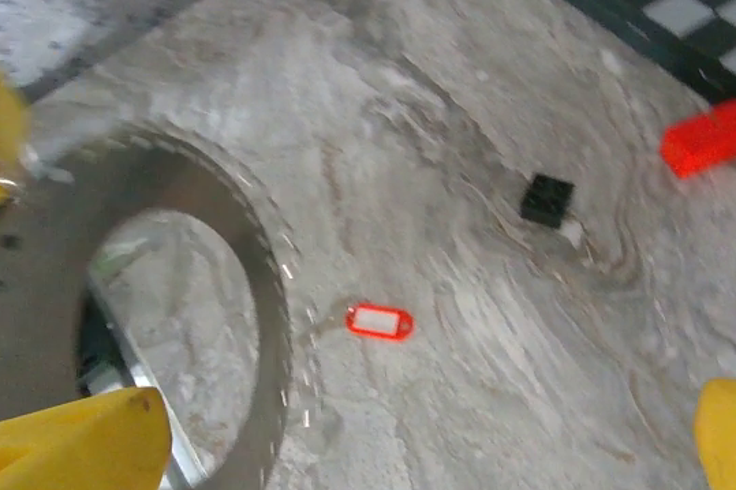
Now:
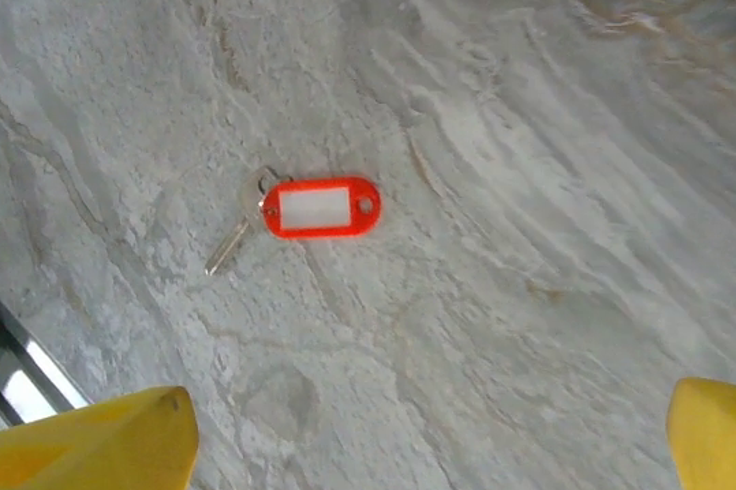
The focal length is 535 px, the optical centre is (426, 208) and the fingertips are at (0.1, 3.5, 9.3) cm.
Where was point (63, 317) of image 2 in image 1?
[174, 352]
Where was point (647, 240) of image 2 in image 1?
[543, 372]
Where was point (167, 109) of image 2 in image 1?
[300, 251]
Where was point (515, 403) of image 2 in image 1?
[461, 445]
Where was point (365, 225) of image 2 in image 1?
[401, 336]
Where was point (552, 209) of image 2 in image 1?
[500, 348]
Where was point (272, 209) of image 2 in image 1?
[351, 316]
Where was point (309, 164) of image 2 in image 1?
[378, 299]
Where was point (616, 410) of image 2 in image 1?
[514, 456]
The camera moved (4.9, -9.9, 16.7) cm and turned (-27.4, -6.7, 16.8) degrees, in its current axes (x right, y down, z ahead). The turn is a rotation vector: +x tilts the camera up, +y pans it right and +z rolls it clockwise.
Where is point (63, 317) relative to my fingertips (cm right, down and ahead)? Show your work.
Same point in image 1: (174, 352)
Lens distortion: small
With the camera's turn undone = (174, 352) rotated by (27.4, 6.7, -16.8) degrees = (266, 147)
Parallax in x = 266 - 63 = 203 px
Pixels from centre = 266 - 426 = -160 px
Depth = (focal length × move right - pixels from centre × move ahead) / parallax = (535 × 4.9 - (-160) × 16.7) / 203 = (2621.5 - (-2672)) / 203 = 5293.5 / 203 = 26.1 cm
Right of the camera ≈ -17.9 cm
Down from the camera ≈ 5.4 cm
From the fingertips = (right, down, depth) - fingertips = (-17.9, 5.4, 26.1) - (0.1, 3.5, 9.3) = (-18.0, 1.9, 16.8) cm
Would the fingertips close on that exact spot? no
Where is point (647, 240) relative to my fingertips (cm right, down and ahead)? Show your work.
Same point in image 1: (543, 372)
Lens distortion: small
With the camera's turn undone = (543, 372) rotated by (27.4, 6.7, -16.8) degrees = (614, 63)
Parallax in y = 63 - 240 = -177 px
Pixels from centre = 63 - 208 = -145 px
Depth = (focal length × move down - pixels from centre × move ahead) / parallax = (535 × (-9.9) - (-145) × 16.7) / (-177) = (-5296.5 - (-2421.5)) / (-177) = -2875 / (-177) = 16.2 cm
Right of the camera = (x - centre x) × depth / focal length = (647 - 426) × 16.2 / 535 = 6.7 cm
Down from the camera = (y - centre y) × depth / focal length = (240 - 208) × 16.2 / 535 = 1.0 cm
From the fingertips = (right, down, depth) - fingertips = (6.7, 1.0, 16.2) - (0.1, 3.5, 9.3) = (6.6, -2.5, 6.9) cm
Would the fingertips close on that exact spot? no
